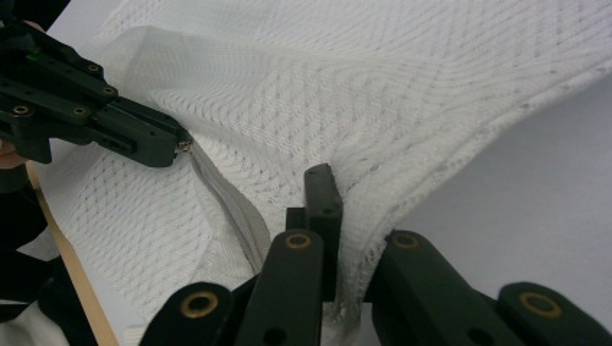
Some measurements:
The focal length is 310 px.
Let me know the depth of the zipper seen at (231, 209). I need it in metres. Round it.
~0.16 metres.

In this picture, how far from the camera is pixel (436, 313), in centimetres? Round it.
~5 centimetres.

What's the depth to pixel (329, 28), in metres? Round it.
~0.19 metres.

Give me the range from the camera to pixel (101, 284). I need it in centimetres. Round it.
~19 centimetres.

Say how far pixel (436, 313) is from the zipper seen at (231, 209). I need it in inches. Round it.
~5 inches.

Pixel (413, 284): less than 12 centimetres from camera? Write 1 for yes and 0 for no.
1

